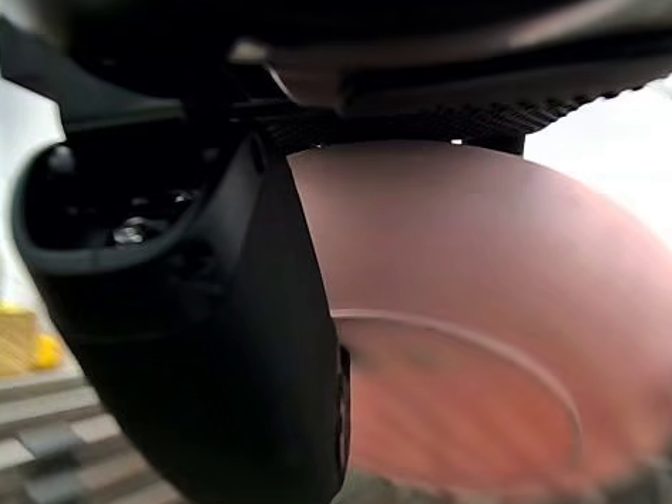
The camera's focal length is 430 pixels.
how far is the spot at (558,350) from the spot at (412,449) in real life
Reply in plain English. About 3.2 inches, straight-line.
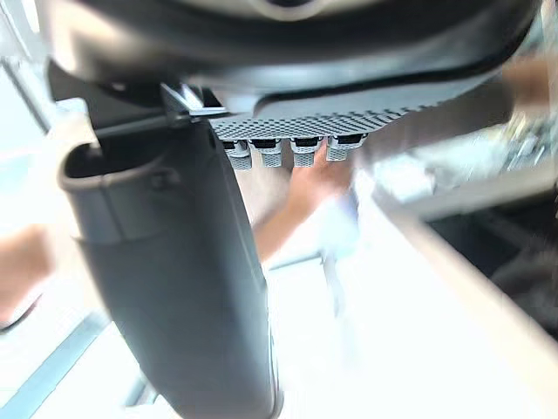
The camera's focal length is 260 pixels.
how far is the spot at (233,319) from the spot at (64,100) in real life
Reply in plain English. About 2.3 inches, straight-line.
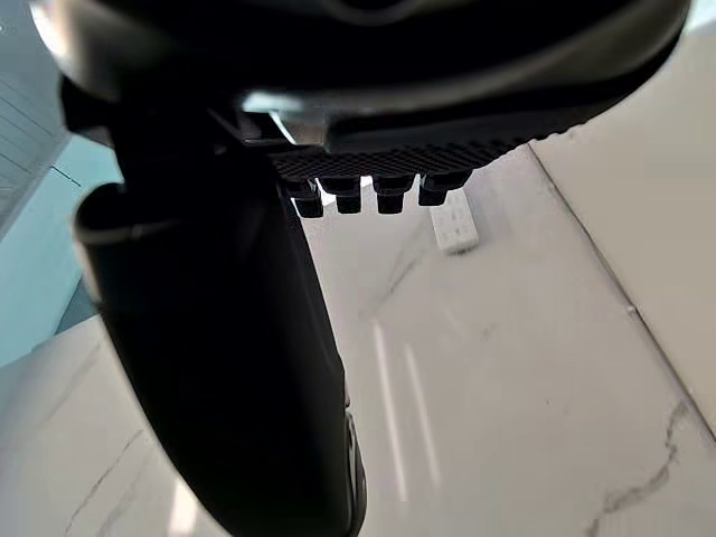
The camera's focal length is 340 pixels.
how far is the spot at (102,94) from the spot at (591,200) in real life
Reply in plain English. About 23.1 inches, straight-line.
